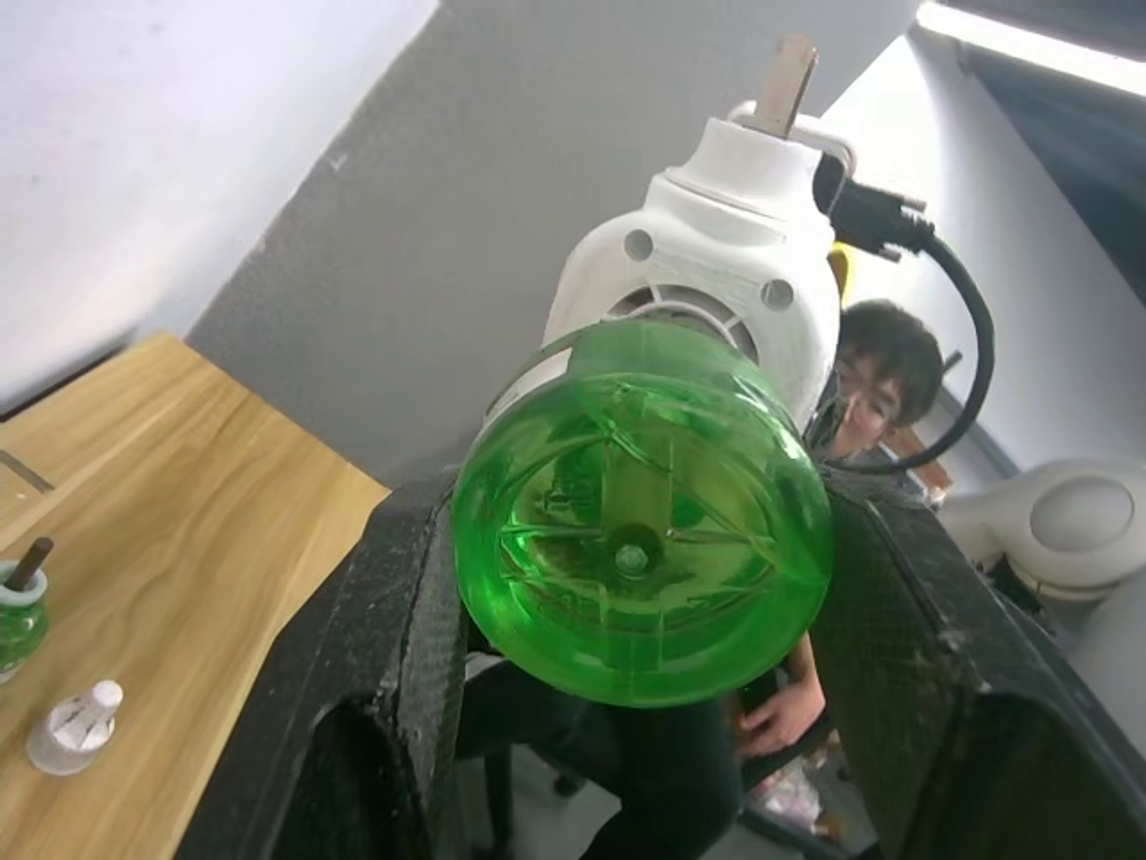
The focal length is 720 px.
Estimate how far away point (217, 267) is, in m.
0.671
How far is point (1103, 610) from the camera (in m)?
0.254
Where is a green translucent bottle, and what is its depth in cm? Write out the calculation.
Pixel: (641, 518)
Edges: (455, 513), (828, 513)
Size in pixels = 828 - 455 = 373 px
Physical size ≈ 4.3 cm
Distance from the camera = focal length × physical size / size in pixels = 720 × 4.3 / 373 = 8.3 cm
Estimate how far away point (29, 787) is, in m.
0.284
